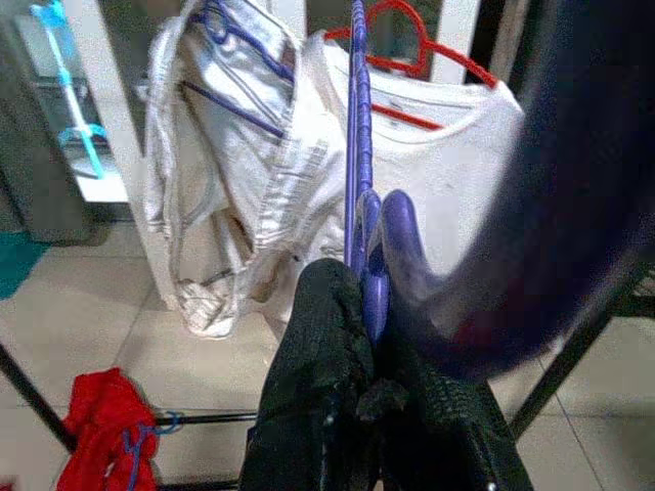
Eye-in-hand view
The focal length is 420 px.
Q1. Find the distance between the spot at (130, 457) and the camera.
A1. 80.8 cm

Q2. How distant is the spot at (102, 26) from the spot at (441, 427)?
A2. 82.8 cm

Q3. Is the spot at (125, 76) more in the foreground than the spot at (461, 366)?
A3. no

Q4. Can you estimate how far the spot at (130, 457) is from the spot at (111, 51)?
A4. 76.1 cm

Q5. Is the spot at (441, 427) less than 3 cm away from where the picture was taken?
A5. no

